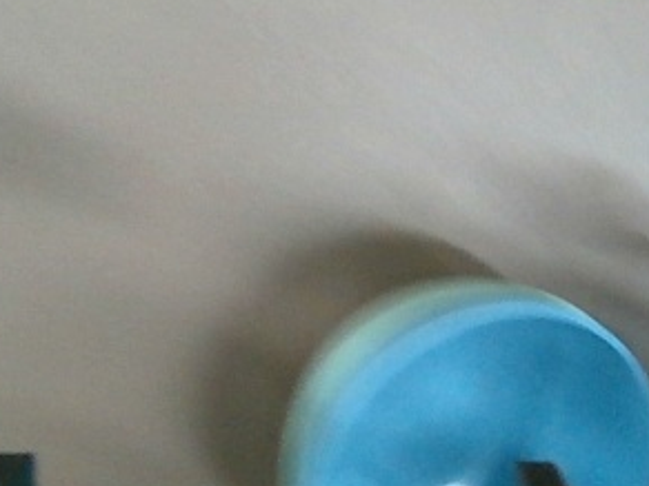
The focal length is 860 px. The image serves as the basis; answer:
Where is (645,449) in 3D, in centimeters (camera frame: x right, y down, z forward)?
(11.5, 7.4, 31.1)

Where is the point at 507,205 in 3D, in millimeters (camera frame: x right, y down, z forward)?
(73, -15, 341)

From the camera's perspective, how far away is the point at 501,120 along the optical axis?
0.33 meters

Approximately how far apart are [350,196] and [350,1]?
0.07m

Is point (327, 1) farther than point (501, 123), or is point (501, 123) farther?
point (501, 123)

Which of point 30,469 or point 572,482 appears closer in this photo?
point 30,469

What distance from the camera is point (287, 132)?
0.32 metres

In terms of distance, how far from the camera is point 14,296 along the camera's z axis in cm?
31.2

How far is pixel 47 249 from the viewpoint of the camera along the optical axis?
310 mm

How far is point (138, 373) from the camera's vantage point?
0.33 m

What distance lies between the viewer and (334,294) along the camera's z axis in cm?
33.6

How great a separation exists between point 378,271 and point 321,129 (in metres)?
0.06

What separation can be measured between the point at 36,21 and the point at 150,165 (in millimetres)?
63

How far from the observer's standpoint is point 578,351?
310 millimetres

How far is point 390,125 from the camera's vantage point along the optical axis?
322mm

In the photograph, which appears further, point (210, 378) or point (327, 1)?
point (210, 378)

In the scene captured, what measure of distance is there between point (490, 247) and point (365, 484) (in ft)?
0.34

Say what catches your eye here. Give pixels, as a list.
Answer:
- green bowl (305, 411)
